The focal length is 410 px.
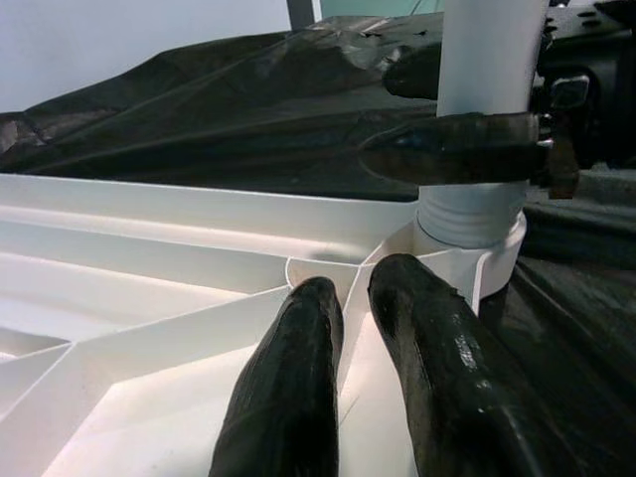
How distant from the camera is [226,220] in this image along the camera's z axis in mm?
260

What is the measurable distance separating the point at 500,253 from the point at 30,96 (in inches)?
21.93

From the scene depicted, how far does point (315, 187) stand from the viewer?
304 millimetres

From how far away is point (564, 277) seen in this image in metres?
0.209

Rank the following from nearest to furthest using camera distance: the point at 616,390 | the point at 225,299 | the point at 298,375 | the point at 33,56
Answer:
the point at 298,375 → the point at 616,390 → the point at 225,299 → the point at 33,56

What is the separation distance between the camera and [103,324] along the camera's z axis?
0.208 m

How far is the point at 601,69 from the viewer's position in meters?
0.143

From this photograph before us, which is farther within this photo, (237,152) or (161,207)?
(237,152)

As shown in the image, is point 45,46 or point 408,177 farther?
point 45,46

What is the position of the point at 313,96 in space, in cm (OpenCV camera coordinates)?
(-1.2, -14.5, 41.0)

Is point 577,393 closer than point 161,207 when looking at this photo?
Yes

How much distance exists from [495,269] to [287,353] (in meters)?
0.163

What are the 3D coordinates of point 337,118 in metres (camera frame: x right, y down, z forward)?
(0.011, -0.110, 0.370)

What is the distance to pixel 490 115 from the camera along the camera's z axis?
14.9cm

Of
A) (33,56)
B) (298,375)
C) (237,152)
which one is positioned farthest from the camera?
(33,56)

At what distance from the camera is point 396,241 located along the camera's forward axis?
0.689 feet

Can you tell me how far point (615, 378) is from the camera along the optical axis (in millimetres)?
166

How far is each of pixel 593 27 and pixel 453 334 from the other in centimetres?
14.9

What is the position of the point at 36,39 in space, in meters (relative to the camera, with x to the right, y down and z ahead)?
(-0.345, -0.237, 0.473)

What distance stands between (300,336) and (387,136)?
11.9 centimetres

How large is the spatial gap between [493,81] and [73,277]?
0.840ft

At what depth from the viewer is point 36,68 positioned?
0.479 metres

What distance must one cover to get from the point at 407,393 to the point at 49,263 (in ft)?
0.909
